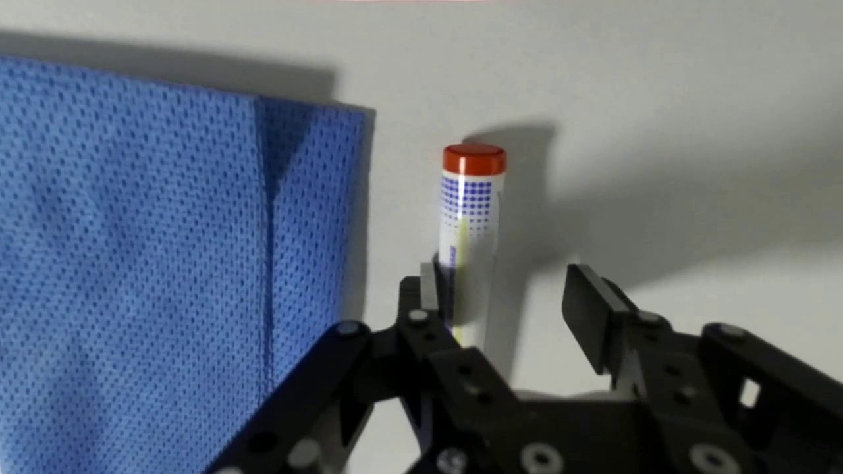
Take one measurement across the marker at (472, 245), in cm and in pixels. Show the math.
Real span ≈ 1.9 cm
Edges: (439, 243), (496, 247)
Span in pixels = √((496 - 439)² + (247 - 243)²) = 57 px
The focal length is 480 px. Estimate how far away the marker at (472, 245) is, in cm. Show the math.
Distance = focal length × real span / span in pixels = 480 × 1.9 / 57 = 16.0 cm
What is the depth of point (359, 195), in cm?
16.6
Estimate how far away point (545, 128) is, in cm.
15.9
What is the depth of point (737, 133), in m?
0.161
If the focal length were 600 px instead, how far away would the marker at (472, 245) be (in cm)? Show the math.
Distance = focal length × real span / span in pixels = 600 × 1.9 / 57 = 20.0 cm
